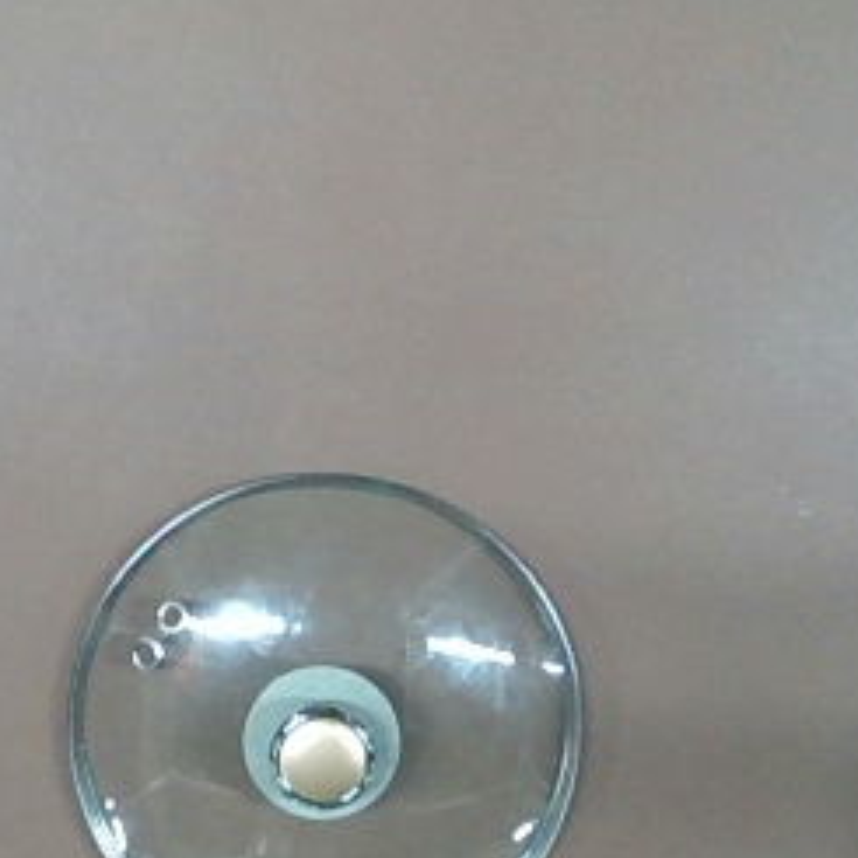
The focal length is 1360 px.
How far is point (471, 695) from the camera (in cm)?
63.4
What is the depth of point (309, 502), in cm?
63.6
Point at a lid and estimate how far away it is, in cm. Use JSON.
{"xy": [327, 681], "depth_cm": 61.3}
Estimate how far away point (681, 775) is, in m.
0.640
